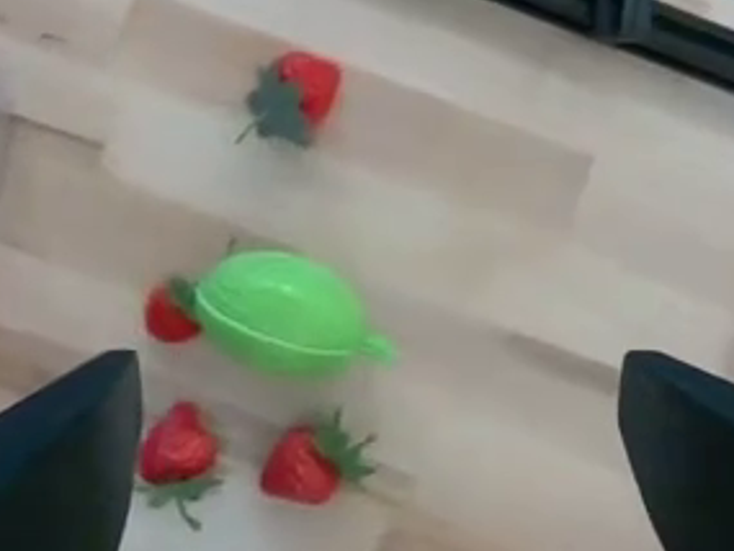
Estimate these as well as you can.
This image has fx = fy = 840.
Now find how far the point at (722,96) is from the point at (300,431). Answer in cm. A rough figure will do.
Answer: 25 cm
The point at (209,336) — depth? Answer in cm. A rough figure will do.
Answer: 34 cm
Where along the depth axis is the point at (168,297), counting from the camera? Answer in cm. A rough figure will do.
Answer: 35 cm
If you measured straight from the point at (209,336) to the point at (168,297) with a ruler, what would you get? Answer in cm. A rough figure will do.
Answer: 3 cm
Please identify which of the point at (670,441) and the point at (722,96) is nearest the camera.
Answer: the point at (670,441)
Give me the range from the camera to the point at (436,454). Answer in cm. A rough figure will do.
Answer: 37 cm
